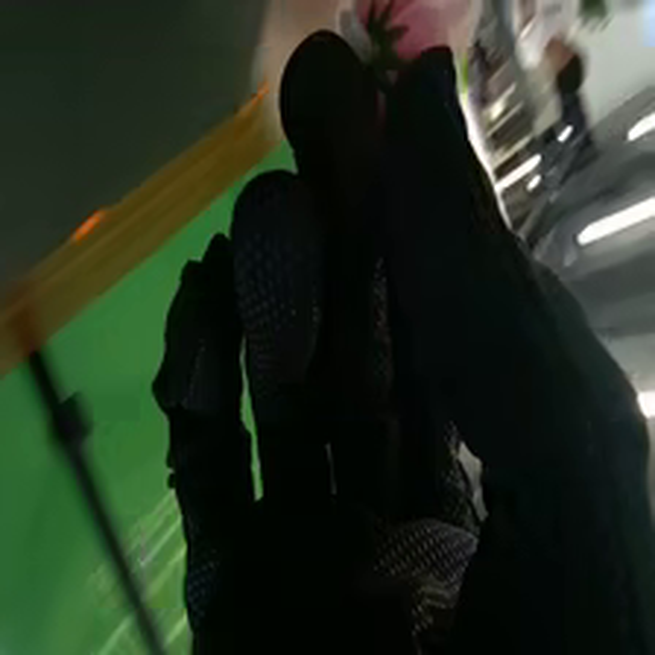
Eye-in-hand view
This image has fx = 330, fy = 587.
**Question:** depth of the point at 51,393
**Answer:** 368 mm

**Question:** Which of these is closer to the viewer: the point at 191,135 or the point at 71,437?
**Answer:** The point at 191,135

**Question:** Can you estimate how far the point at 71,437 is from the point at 191,135?
**Answer:** 245 mm

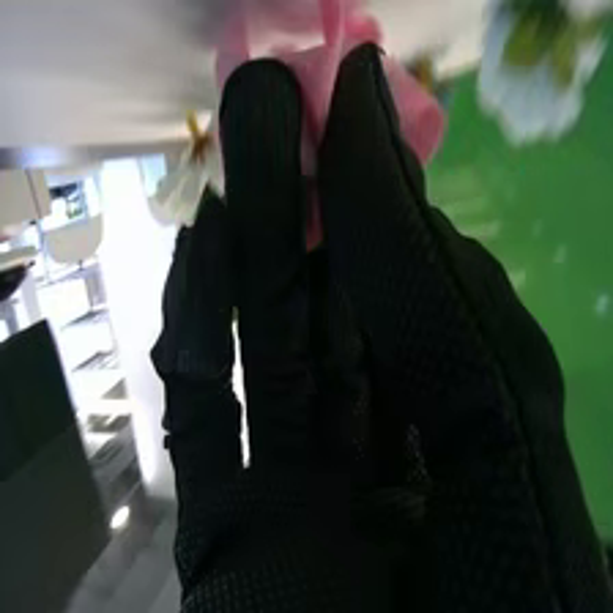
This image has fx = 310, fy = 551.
**Question:** depth of the point at 543,86
**Answer:** 135 mm

**Question:** Which of these is closer to the viewer: the point at 56,483 or the point at 510,56?
**Answer:** The point at 510,56

**Question:** Can you estimate how far the point at 493,42 is from the point at 510,56?
**Answer:** 8 mm

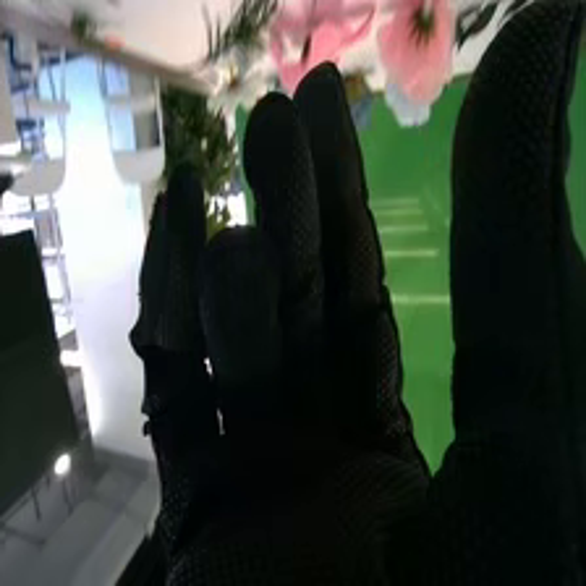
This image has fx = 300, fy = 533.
**Question:** depth of the point at 45,312
**Answer:** 755 mm

**Question:** Can you estimate how far the point at 1,378 is from the point at 40,315?
**Answer:** 115 mm

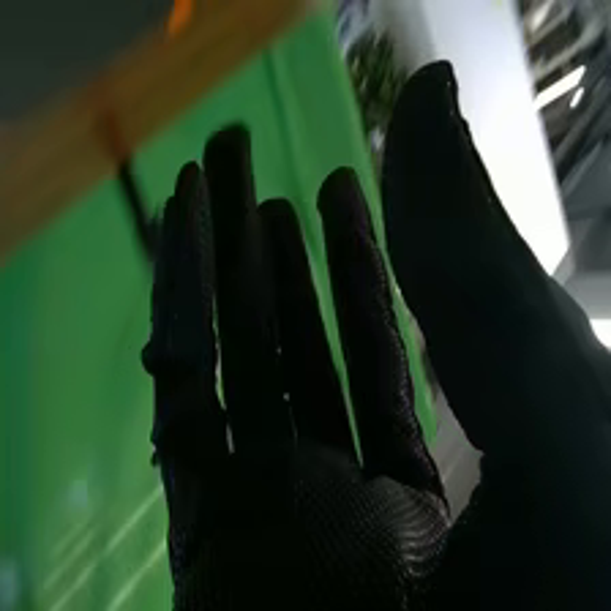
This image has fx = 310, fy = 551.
**Question:** depth of the point at 39,75
**Answer:** 206 mm

**Question:** Can you estimate how far the point at 12,227 is from the point at 61,105?
**Answer:** 125 mm

